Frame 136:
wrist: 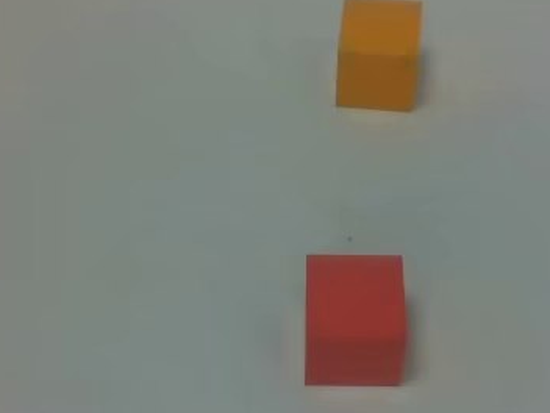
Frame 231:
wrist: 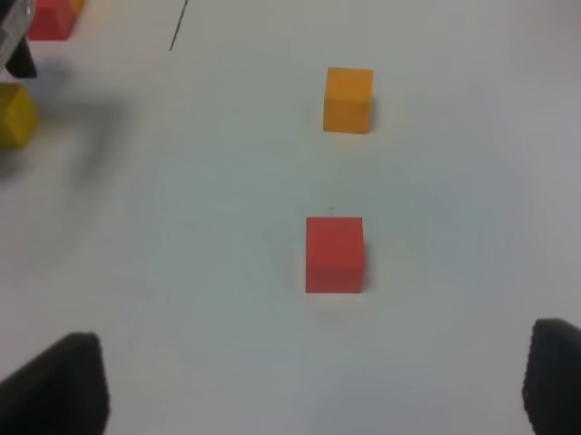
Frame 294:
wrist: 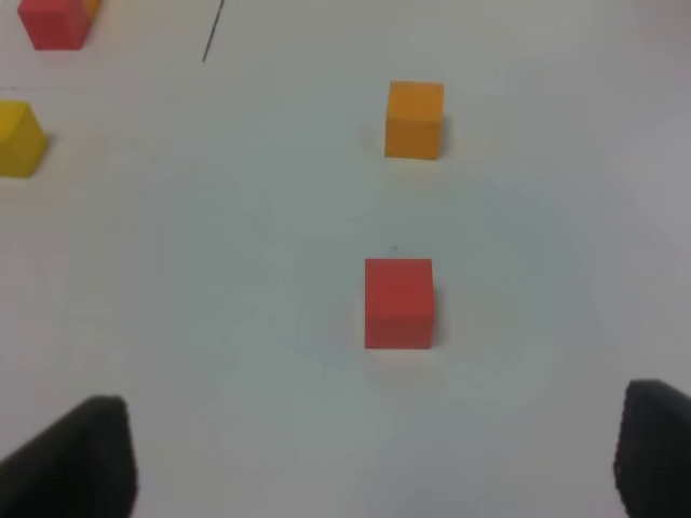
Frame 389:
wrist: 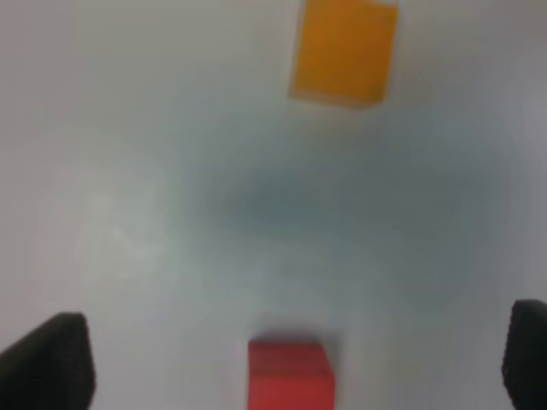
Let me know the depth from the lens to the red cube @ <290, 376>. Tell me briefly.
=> Somewhere near 9.2 inches.
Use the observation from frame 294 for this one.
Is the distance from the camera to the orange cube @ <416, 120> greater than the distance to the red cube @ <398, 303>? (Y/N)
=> Y
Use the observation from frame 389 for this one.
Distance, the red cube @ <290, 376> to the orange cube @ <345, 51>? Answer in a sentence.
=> My estimate is 5.7 inches.
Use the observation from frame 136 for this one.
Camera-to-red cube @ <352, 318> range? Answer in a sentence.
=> It's about 14.6 inches away.
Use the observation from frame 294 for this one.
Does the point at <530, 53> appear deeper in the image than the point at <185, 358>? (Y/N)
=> Y
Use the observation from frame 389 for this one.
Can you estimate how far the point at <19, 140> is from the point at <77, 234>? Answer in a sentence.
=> My estimate is 2.1 inches.
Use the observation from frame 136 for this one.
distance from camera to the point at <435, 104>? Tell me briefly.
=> Estimated at 20.2 inches.
